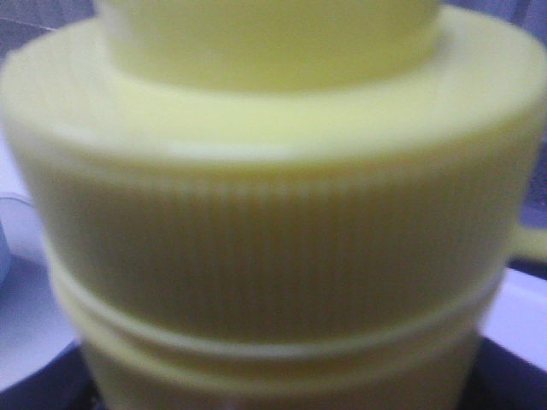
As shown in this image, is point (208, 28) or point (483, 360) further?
point (208, 28)

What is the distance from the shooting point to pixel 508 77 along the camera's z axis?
22.1 centimetres

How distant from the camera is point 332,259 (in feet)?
0.493

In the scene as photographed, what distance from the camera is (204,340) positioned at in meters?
0.082

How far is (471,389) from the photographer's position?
0.206 ft

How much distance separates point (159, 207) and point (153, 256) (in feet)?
0.062

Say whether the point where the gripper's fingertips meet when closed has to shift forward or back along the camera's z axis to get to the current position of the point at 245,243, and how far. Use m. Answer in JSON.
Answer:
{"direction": "forward", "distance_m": 0.031}

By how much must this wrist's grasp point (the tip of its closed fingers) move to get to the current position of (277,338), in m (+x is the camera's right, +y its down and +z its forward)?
(-0.001, 0.018, 0.030)

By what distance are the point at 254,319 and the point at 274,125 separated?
81mm

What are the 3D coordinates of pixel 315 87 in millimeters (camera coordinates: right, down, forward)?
(21, -50, 197)

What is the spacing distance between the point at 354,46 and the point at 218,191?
0.339 feet

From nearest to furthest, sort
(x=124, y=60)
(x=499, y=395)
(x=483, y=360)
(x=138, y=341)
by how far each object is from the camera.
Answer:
(x=499, y=395), (x=483, y=360), (x=138, y=341), (x=124, y=60)

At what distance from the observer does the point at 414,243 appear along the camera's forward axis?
0.167 m

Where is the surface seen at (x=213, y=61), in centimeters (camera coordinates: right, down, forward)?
(-2.7, -6.3, 19.8)

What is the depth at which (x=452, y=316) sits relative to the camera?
0.165 meters

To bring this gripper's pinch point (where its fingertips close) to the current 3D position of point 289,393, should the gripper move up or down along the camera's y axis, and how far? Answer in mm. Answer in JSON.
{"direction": "down", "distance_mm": 34}

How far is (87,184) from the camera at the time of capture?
175 mm

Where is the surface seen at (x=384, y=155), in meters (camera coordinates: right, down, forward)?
(0.046, -0.016, 0.171)

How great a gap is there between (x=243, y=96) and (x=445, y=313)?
12.7cm

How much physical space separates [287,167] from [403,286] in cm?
6.4

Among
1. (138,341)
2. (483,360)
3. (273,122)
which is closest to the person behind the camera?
(483,360)

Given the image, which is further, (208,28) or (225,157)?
(208,28)

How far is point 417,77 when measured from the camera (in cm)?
21.3

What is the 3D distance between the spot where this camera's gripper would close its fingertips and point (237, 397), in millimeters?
32

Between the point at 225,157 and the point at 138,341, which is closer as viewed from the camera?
the point at 138,341

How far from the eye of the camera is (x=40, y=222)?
21.0 cm

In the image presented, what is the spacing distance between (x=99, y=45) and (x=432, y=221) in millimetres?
194
